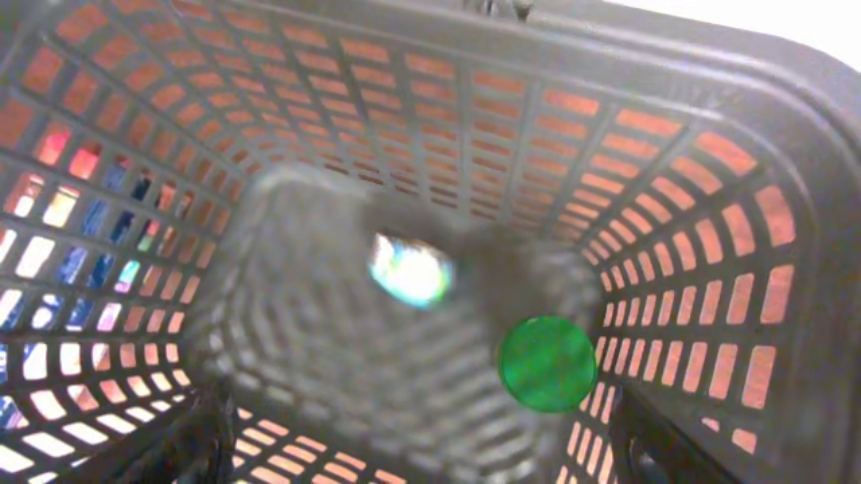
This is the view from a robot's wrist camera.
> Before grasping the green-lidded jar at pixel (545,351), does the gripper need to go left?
No
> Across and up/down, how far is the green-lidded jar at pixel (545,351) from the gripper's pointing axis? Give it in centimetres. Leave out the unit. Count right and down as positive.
[8.5, 13.3]
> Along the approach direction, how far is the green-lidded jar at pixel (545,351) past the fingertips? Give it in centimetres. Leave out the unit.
18.3
